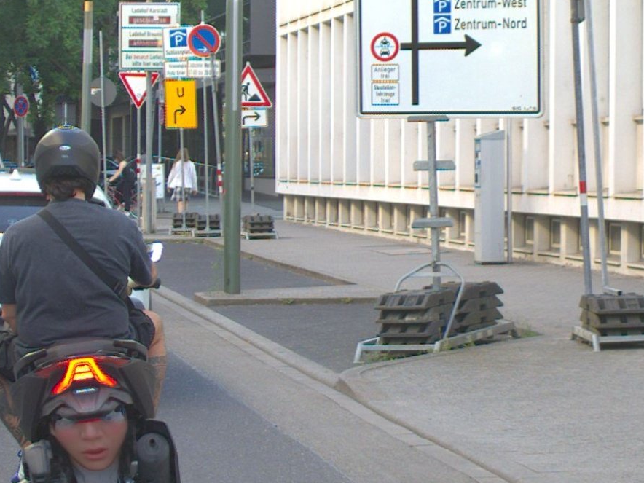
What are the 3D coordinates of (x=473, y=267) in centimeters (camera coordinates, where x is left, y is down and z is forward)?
(-186, 32, 3082)

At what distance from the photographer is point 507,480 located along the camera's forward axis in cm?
1301

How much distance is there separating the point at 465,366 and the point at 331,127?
3142 cm

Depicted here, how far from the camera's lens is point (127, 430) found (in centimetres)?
897

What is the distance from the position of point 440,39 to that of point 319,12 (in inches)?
1205

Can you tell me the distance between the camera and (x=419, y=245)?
37.1 meters

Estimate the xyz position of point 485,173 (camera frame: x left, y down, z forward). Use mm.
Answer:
(-2315, -968, 35449)

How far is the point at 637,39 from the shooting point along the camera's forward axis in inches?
1092

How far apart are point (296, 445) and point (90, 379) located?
548 centimetres

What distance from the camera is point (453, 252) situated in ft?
114

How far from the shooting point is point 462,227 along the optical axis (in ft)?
125

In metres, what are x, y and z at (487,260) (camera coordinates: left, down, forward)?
(-2.14, 0.24, 32.32)

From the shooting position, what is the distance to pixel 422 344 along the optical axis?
19662mm

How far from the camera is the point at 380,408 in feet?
54.6

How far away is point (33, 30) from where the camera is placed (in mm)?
70633
